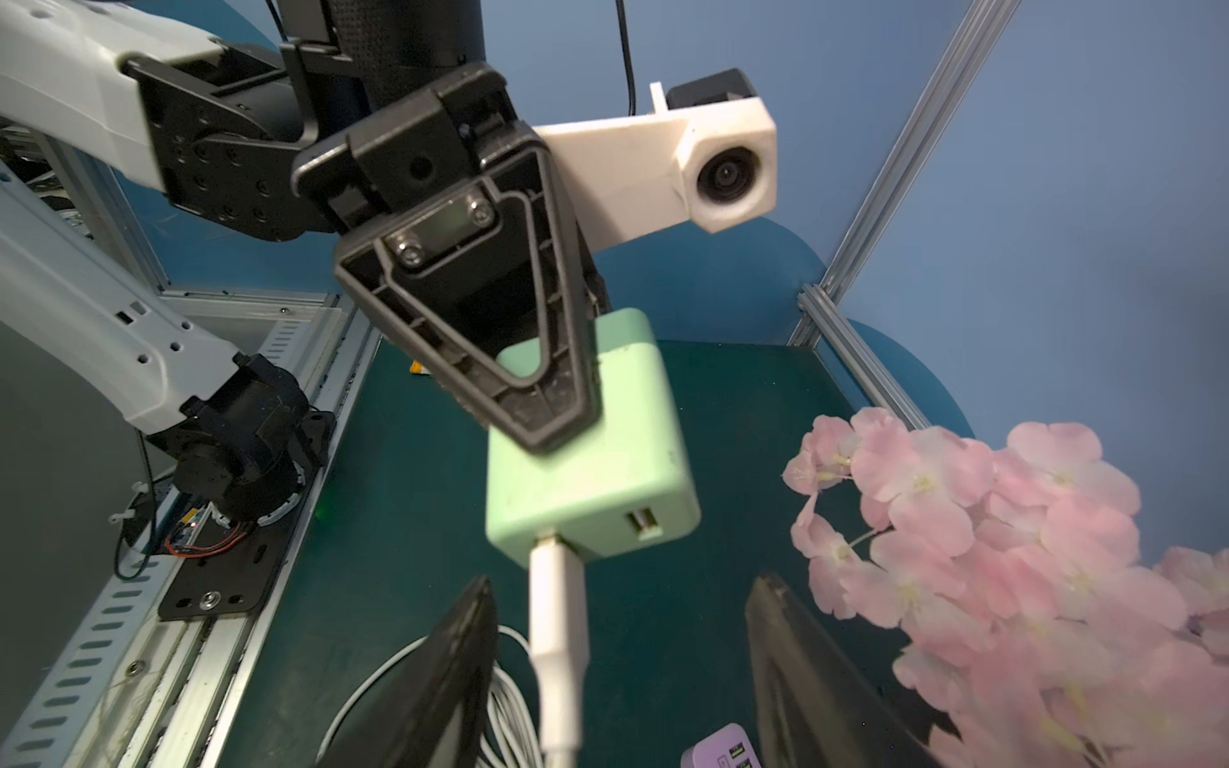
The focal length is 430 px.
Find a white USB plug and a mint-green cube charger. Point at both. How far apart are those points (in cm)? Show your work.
White USB plug: at (558, 598), depth ≈ 8.0 cm
Mint-green cube charger: at (585, 478), depth ≈ 8.4 cm
Difference in the image plane ≈ 2.0 cm
Depth difference = 8.4 − 8.0 = 0.4 cm
Total distance = √(difference in the image plane² + depth difference²) = √(2.0² + 0.4²) = 2.0 cm
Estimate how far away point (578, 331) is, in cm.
10.0
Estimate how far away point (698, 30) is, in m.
0.509
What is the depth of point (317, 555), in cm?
40.1
